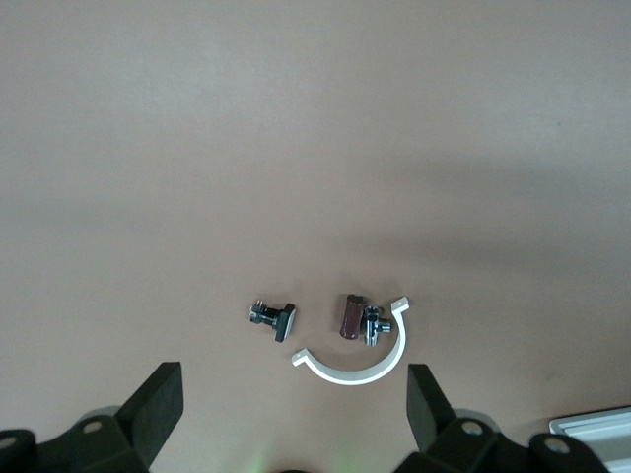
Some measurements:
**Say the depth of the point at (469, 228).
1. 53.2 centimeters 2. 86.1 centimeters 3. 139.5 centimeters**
1

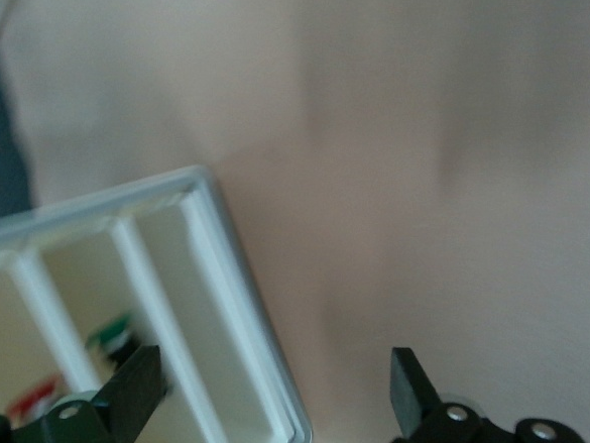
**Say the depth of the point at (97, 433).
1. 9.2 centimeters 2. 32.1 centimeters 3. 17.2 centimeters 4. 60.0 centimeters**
1

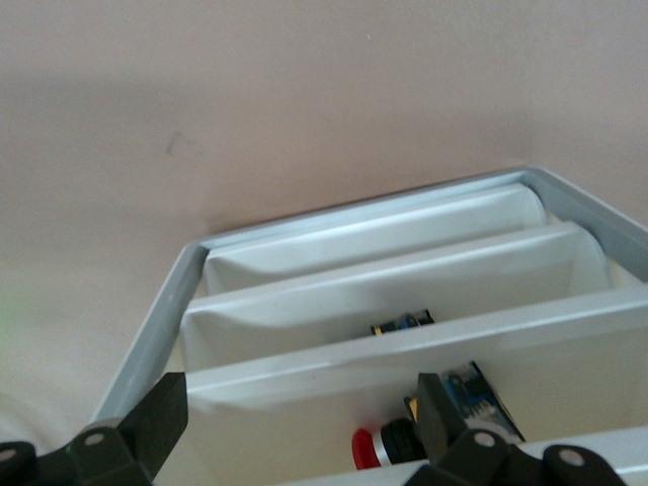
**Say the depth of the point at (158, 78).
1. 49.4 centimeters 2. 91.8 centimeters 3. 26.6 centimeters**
3

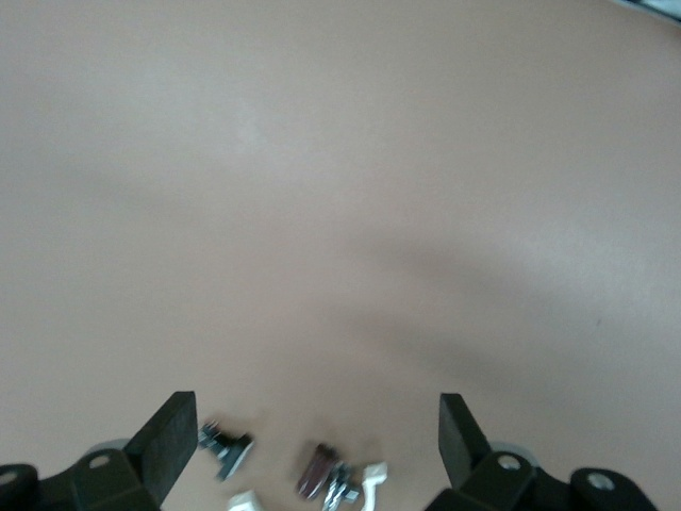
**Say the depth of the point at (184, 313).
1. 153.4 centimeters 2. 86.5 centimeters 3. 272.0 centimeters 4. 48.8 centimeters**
4

